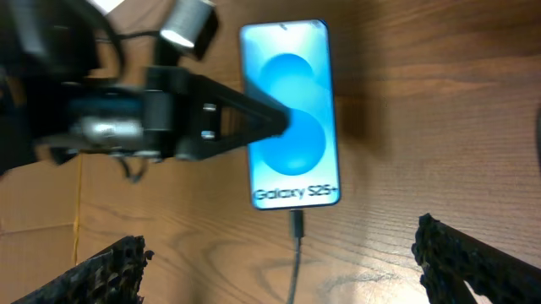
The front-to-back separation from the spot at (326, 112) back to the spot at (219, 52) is 22.9cm.
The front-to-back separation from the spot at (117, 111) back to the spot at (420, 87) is 6.1cm.
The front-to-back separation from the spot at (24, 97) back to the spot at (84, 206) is 61.0cm.
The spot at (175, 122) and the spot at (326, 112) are 12.0cm apart.
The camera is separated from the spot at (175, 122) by 19.5cm.
